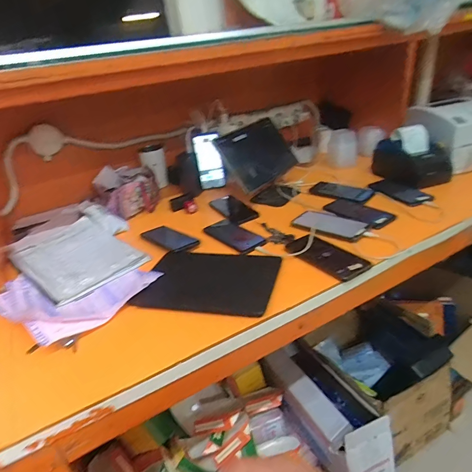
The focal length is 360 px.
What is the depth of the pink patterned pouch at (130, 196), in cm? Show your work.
Edges: (93, 188), (159, 188)
Actual size across the view ≈ 19.0 cm
Apparent size = 159 - 93 = 66 px
Depth = focal length * actual size / apparent size = 360 * 19.0 / 66 = 103.6 cm
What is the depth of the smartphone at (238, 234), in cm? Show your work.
Edges: (203, 229), (266, 242)
Actual size across the view ≈ 15.0 cm
Apparent size = sqrt((266 - 203)^2 + (242 - 229)^2) = 64 px
Depth = focal length * actual size / apparent size = 360 * 15.0 / 64 = 84.4 cm
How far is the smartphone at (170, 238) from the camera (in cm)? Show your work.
Edges: (140, 234), (199, 243)
Actual size across the view ≈ 14.1 cm
Apparent size = sqrt((199 - 140)^2 + (243 - 234)^2) = 60 px
Depth = focal length * actual size / apparent size = 360 * 14.1 / 60 = 84.6 cm
